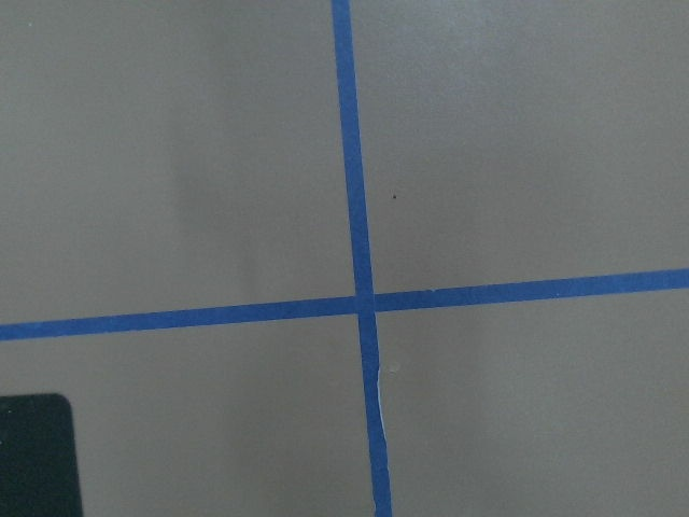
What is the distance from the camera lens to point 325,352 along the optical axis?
0.922 ft

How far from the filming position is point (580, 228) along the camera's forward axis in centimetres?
26.2

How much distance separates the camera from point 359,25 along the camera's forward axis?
0.271 m

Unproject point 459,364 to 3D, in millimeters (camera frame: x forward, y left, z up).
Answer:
(272, -63, -59)

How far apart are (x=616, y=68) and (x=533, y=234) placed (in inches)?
3.73

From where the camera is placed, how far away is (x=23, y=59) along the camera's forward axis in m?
0.295

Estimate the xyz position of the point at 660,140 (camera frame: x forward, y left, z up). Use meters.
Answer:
(0.255, -0.163, 0.060)

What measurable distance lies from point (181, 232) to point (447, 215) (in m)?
0.152

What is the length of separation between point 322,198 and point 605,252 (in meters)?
0.153

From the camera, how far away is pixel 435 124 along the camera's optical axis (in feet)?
0.880

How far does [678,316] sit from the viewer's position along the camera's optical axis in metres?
0.258

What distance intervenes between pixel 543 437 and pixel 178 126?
26.7 centimetres

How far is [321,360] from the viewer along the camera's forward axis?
0.281 meters

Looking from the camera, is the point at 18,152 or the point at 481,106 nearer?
the point at 481,106

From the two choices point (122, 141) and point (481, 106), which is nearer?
point (481, 106)

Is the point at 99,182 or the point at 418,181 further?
the point at 99,182

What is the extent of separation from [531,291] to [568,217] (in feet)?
0.144

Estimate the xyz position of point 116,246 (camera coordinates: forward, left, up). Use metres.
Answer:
(0.293, 0.134, 0.006)

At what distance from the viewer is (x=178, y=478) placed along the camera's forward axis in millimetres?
295

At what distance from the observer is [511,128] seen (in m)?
0.264

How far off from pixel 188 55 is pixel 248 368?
183mm
